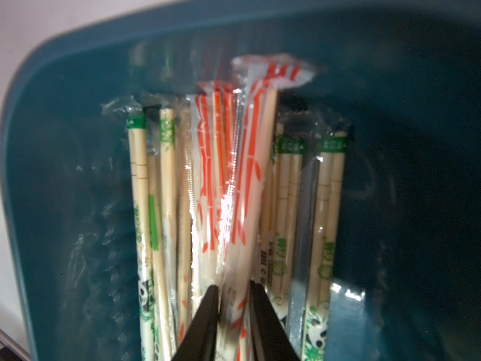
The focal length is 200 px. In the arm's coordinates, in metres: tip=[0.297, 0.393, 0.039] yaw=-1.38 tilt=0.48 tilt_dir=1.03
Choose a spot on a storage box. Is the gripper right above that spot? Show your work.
Storage box: pixel (66, 125)
Going straight down, the gripper lands at: (240, 295)
Offset right in the picture ≈ -0.067 m
Offset up in the picture ≈ 0.072 m
Picture right, in the arm's axes = (cos(yaw), sin(yaw)) = (cos(-1.38), sin(-1.38)) = (0.190, -0.982)
Picture up, in the arm's axes = (-sin(yaw), cos(yaw)) = (0.982, 0.190)
Move = offset right · picture right + offset up · picture up = -0.067 · (0.190, -0.982) + 0.072 · (0.982, 0.190) = (0.058, 0.079) m
Goal = tip + move = (0.297, 0.393) + (0.058, 0.079) = (0.355, 0.472) m
Length of the move = √(0.058² + 0.079²) = 0.098 m
Lined up (within 0.02 m)? 0.098 ≥ 0.02, so no
